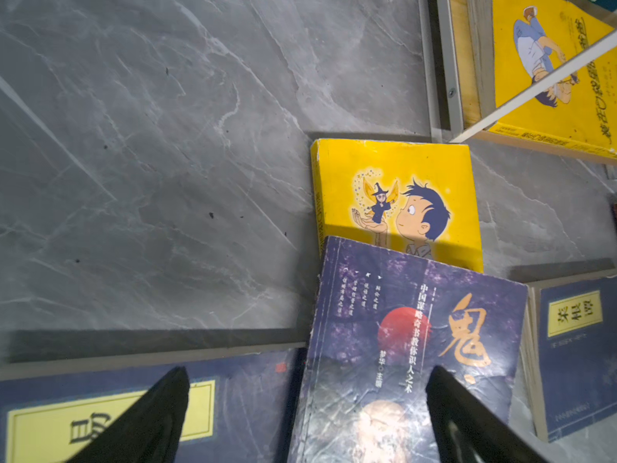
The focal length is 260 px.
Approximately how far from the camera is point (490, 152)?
0.915ft

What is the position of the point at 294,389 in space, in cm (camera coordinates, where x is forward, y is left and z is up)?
(17.1, 0.9, -9.8)

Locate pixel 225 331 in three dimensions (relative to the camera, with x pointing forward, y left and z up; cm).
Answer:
(17.4, 5.7, -6.3)

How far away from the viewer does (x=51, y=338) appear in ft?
0.483

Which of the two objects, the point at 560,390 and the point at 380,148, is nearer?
the point at 380,148

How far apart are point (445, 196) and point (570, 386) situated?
0.692 ft

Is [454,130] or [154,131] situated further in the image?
[454,130]

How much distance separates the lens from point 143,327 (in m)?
0.161

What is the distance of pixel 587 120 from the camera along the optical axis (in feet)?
0.832

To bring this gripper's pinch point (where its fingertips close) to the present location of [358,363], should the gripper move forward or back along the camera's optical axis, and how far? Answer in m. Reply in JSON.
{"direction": "forward", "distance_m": 0.077}

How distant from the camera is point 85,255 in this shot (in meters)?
0.158

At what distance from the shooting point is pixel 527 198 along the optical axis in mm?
284

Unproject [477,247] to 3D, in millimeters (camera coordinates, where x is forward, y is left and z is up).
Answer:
(224, -147, -13)

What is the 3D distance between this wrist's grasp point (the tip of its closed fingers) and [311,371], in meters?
0.076

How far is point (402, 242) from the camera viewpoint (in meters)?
0.210

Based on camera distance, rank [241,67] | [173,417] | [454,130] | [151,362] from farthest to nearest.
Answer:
[454,130] > [241,67] > [151,362] > [173,417]

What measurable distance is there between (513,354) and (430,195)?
124 mm

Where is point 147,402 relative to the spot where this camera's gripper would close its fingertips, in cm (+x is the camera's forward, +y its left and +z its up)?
(-1.9, 4.6, 0.6)

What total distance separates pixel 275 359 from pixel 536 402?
9.86 inches

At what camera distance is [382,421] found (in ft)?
0.547

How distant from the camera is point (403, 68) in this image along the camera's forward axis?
262 mm

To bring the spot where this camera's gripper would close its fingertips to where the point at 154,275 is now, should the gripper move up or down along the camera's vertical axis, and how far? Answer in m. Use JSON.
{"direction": "up", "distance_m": 0.025}

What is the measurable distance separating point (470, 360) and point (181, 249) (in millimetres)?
214

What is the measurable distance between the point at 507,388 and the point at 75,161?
0.325 meters

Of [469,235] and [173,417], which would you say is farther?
[469,235]

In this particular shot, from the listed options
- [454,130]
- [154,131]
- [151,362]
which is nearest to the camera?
[151,362]

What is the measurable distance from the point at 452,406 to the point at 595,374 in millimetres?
312
